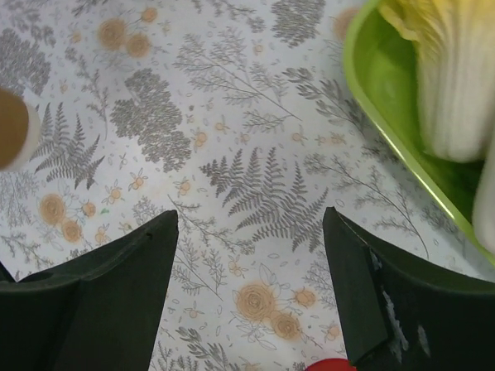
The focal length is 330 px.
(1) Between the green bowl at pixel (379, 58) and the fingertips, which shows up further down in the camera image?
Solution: the fingertips
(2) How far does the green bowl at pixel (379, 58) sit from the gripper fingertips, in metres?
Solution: 0.26 metres
